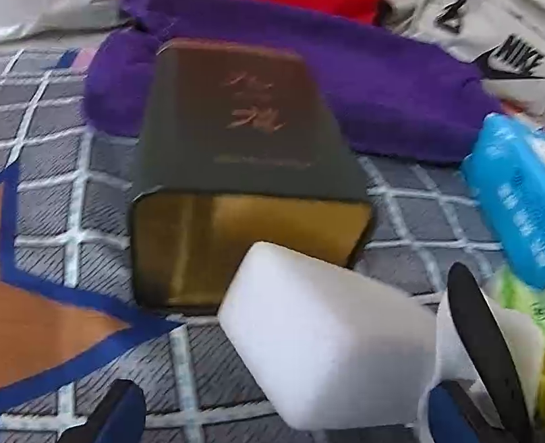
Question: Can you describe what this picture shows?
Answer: An open dark tin and a white block-like object sit on grey patterned fabric, with a purple item behind them and part of a gripper at the edge.

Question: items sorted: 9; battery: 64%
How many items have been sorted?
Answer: 9 items

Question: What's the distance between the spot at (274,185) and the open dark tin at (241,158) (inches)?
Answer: 0.6

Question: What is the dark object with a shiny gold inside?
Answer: It is an open tin lying on its side.

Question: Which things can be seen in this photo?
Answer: dark tin, white object, purple cloth, patterned fabric, blue packet

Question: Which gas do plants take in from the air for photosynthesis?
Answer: Plants take in carbon dioxide for photosynthesis.

